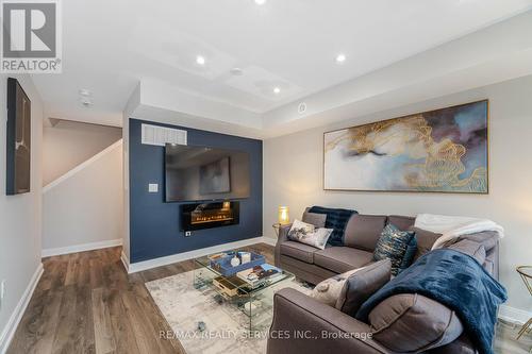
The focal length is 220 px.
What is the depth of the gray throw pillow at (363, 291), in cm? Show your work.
Edge pixels: (388, 259), (339, 310)
True size ≈ 36.0 cm
Size in pixels = √((388 - 339)² + (310 - 259)²) = 71 px
Distance = focal length × true size / size in pixels = 220 × 36.0 / 71 = 111.5 cm
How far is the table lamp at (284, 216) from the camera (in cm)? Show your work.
Edge pixels: (283, 205), (284, 225)
True size ≈ 35.8 cm
Size in pixels = √((284 - 283)² + (225 - 205)²) = 20 px
Distance = focal length × true size / size in pixels = 220 × 35.8 / 20 = 393.8 cm
